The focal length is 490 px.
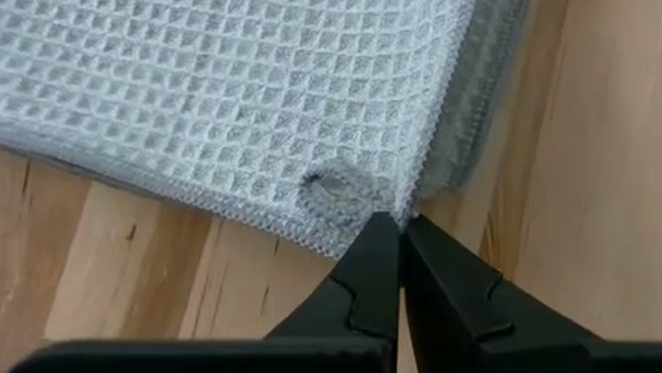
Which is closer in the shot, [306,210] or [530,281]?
[306,210]

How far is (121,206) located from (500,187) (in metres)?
0.132

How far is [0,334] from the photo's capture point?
0.176m

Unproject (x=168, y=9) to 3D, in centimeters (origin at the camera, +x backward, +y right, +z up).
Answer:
(-15.8, -5.2, 5.7)

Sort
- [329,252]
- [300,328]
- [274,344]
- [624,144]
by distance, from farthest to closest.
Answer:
[624,144], [329,252], [300,328], [274,344]

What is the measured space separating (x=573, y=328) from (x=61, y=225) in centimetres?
17.1

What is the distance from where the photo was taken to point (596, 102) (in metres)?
0.165

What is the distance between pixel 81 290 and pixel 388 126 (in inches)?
4.78

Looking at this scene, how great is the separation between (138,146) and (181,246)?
4.0cm

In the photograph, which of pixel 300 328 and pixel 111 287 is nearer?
pixel 300 328

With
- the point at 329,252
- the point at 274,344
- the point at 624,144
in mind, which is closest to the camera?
the point at 274,344

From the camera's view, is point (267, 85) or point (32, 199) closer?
point (267, 85)

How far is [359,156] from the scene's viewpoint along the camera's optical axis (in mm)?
138

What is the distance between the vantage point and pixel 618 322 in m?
0.162

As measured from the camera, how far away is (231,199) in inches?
5.67

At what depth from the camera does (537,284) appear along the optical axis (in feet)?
0.541

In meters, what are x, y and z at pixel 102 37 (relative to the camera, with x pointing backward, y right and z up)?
(-0.158, -0.074, 0.048)

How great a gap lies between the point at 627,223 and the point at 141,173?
0.160 meters

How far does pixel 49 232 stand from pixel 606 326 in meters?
0.194

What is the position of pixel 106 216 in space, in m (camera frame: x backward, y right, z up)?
(-0.176, -0.078, -0.010)

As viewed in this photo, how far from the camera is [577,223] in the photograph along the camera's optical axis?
0.540 feet

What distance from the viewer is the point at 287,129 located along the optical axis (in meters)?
0.147

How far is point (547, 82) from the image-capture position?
168 mm
